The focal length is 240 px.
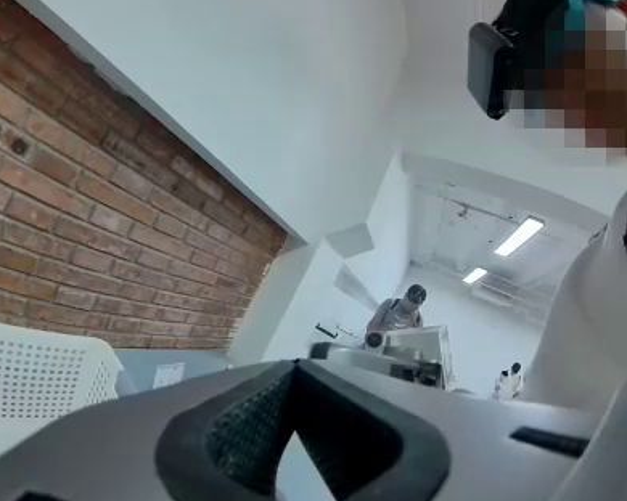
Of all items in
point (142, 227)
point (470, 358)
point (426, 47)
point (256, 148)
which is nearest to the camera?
point (142, 227)

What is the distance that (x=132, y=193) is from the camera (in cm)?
52.4

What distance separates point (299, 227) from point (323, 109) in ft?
1.647

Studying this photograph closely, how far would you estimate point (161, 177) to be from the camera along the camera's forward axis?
1.900 ft

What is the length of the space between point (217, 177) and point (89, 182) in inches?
15.51

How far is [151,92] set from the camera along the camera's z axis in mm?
369

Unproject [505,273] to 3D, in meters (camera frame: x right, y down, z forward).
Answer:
(3.938, 0.484, 4.324)

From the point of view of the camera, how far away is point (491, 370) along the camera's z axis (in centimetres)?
468.9

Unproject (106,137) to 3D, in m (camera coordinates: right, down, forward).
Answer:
(-0.468, -0.261, 0.416)

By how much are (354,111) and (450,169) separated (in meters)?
0.613

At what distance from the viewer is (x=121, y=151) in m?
0.459

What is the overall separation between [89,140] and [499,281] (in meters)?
6.530

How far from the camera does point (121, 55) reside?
0.288 meters

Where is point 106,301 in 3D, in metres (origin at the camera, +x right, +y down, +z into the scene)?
(-0.577, 0.146, 0.545)

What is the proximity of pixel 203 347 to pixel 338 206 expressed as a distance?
0.929m

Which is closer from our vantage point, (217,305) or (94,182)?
(94,182)

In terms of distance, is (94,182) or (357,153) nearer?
(94,182)

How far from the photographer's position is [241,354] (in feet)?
3.673

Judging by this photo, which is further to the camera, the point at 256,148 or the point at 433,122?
the point at 433,122

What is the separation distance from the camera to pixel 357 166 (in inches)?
49.40

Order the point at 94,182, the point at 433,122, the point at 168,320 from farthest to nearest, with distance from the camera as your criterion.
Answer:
the point at 433,122, the point at 168,320, the point at 94,182

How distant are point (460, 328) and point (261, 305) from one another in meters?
5.780

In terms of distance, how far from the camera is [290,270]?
1187mm
